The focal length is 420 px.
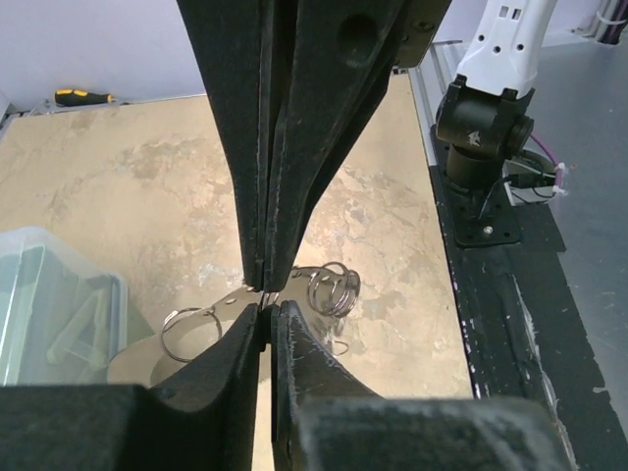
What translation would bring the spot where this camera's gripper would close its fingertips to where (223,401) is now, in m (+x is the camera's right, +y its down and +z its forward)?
(0.000, 0.001, -0.080)

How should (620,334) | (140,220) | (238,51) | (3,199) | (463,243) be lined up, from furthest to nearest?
(3,199) → (140,220) → (463,243) → (620,334) → (238,51)

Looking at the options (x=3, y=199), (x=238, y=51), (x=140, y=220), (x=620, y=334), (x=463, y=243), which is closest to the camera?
(x=238, y=51)

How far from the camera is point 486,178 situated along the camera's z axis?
47.9 centimetres

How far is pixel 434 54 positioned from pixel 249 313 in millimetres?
682

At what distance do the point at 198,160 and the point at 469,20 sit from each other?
0.48m

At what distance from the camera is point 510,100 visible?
38.9cm

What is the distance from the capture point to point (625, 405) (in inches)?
14.76

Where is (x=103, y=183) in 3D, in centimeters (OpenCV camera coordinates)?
(-31.6, -7.7, 61.7)

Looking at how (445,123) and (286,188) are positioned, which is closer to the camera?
(286,188)

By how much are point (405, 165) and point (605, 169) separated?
0.24m

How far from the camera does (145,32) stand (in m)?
0.68

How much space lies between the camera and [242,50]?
81mm

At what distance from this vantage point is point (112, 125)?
697 millimetres

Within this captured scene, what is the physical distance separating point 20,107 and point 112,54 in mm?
254

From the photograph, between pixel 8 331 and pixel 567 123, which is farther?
pixel 567 123

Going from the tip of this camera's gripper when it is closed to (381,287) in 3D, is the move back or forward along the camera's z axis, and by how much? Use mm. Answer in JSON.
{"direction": "forward", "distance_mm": 323}

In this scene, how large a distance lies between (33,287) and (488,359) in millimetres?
395

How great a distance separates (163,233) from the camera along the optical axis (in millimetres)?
550

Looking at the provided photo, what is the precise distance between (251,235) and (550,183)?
1.666 ft

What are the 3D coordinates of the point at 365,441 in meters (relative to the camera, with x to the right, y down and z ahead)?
(0.004, 0.015, 0.031)

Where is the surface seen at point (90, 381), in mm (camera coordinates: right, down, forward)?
(-166, 108, 303)

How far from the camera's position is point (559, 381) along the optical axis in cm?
39.1

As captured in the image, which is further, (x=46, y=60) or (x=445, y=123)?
(x=46, y=60)

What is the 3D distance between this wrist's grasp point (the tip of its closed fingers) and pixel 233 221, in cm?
41.3

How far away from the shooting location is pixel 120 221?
0.57 meters

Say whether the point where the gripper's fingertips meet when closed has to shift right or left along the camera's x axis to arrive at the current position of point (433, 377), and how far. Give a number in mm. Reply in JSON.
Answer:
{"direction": "right", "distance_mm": 129}
